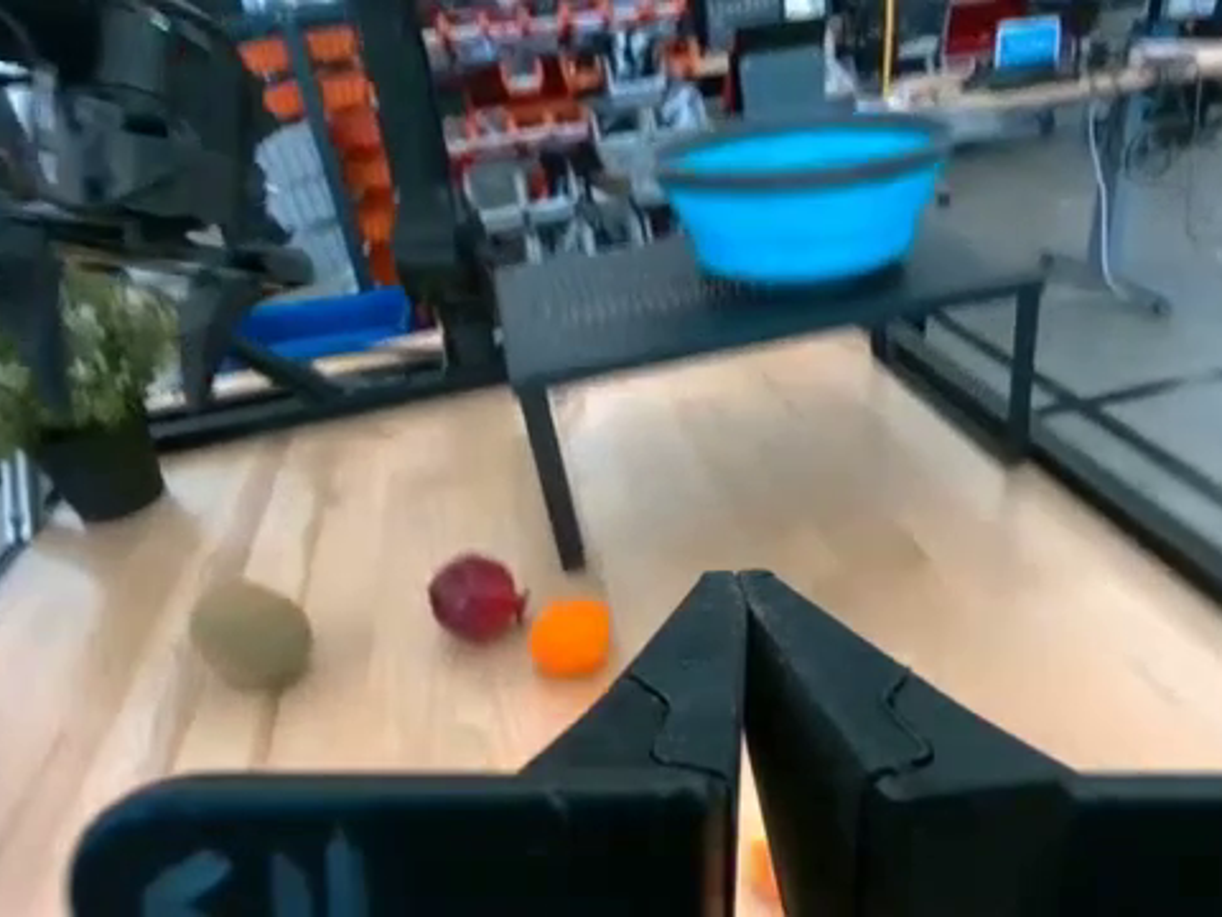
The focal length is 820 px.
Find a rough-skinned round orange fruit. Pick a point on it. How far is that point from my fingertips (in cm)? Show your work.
Where the fingertips would meet: pixel (731, 602), depth ≈ 10.9 cm
Rough-skinned round orange fruit: pixel (574, 622), depth ≈ 43.5 cm
Forward = object depth - fingertip depth = 43.5 - 10.9 = 32.6 cm
Right of the fingertips ≈ -5.2 cm
Down from the fingertips ≈ 6.6 cm
Total distance = √(forward² + right² + down²) = √(32.6² + (-5.2)² + 6.6²) = 33.7 cm
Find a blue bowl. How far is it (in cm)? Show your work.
Pixel: (798, 194)
Edge pixels: (679, 214), (933, 189)
Span in the image = √((933 - 679)² + (214 - 189)²) = 255 px
Real span ≈ 15.0 cm
Depth = focal length · real span / span in the image = 820 · 15.0 / 255 = 48.2 cm
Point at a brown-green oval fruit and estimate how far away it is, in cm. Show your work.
Pixel: (250, 625)
Edge pixels: (194, 610), (306, 665)
Span in the image = √((306 - 194)² + (665 - 610)²) = 125 px
Real span ≈ 6.7 cm
Depth = focal length · real span / span in the image = 820 · 6.7 / 125 = 44.0 cm
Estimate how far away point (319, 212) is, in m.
2.617
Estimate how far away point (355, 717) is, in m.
0.429
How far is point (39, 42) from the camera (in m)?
0.348
